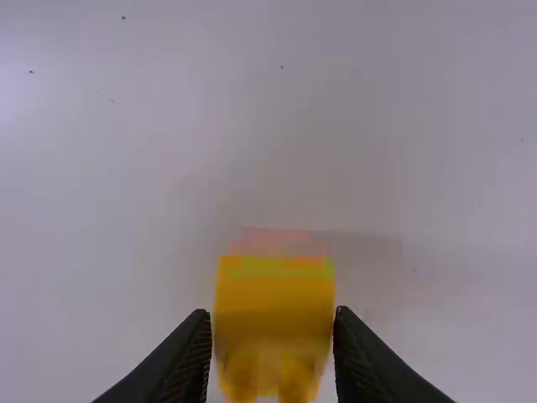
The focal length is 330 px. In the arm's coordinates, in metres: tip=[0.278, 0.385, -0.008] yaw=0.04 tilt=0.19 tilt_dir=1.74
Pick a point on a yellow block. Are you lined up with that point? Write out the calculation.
Yellow block: pixel (275, 298)
Spot straight below the gripper: (271, 326)
Error right in the picture ≈ 0.000 m
Error up in the picture ≈ 0.010 m
Picture right, in the arm's axes = (cos(yaw), sin(yaw)) = (cos(0.04), sin(0.04)) = (0.999, 0.040)
Picture up, in the arm's axes = (-sin(yaw), cos(yaw)) = (-0.040, 0.999)
Move = error right × picture right + error up × picture up = 0.000 × (0.999, 0.040) + 0.010 × (-0.040, 0.999) = (0.000, 0.010) m
Target = tip + move = (0.278, 0.385) + (0.000, 0.010) = (0.278, 0.395) m
Distance to move = √(0.000² + 0.010²) = 0.010 m
Lined up (within 0.02 m)? 0.010 < 0.02, so yes
